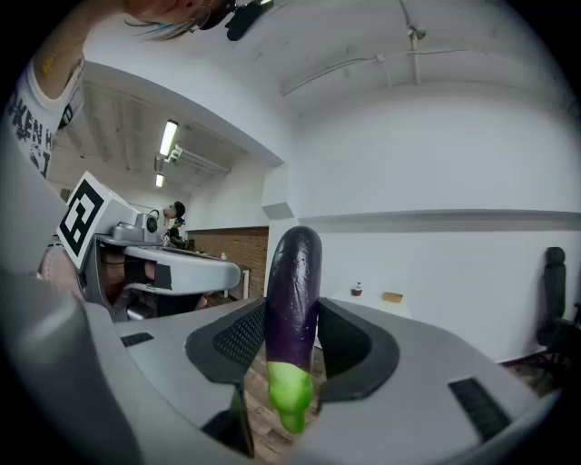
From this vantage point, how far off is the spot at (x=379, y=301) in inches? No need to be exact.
Roughly 37in

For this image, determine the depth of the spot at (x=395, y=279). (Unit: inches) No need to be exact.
Roughly 40in

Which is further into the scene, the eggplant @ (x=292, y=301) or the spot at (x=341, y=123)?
The spot at (x=341, y=123)

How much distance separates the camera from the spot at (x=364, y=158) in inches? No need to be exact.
Roughly 47in

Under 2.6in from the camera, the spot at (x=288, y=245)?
No

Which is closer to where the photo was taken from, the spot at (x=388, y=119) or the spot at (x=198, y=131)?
The spot at (x=388, y=119)

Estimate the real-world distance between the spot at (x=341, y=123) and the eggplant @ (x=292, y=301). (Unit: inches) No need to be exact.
Roughly 79in

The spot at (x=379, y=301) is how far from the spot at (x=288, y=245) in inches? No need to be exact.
Roughly 48in

